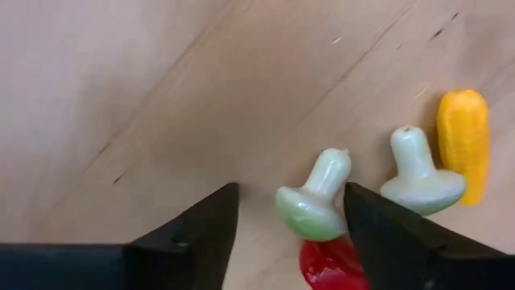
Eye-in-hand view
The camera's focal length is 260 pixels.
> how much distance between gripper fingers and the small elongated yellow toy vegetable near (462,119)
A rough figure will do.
0.07 m
